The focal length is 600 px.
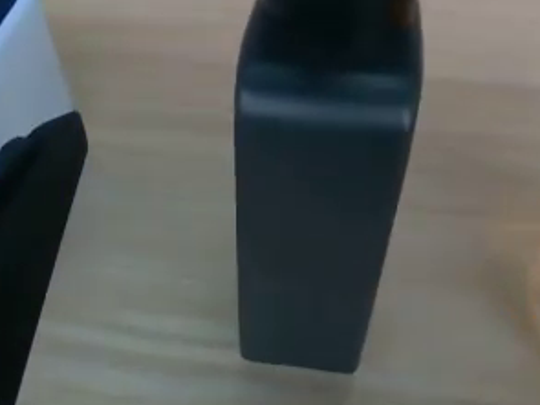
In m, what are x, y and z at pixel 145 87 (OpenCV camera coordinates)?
(-0.058, -0.054, 0.277)

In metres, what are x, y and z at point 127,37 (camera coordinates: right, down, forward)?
(-0.075, -0.086, 0.307)

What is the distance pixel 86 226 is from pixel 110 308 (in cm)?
3.8

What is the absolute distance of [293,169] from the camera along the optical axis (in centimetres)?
11.4

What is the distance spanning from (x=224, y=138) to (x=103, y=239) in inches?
2.67

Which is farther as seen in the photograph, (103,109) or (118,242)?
(103,109)

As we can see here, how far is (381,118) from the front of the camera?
0.103m

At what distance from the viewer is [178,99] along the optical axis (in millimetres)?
270

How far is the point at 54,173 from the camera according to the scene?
0.103 m

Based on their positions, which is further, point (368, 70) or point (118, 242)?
point (118, 242)

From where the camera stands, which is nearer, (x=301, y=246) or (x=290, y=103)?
(x=290, y=103)

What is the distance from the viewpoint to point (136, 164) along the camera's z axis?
9.49 inches

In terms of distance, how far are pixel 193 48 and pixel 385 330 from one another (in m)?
0.178

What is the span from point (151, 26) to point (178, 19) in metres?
0.016

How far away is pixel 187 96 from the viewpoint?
27.3 centimetres

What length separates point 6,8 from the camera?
192 mm

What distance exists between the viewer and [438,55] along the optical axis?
0.294 m

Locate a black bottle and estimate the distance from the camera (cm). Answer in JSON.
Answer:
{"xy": [332, 138], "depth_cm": 10.6}
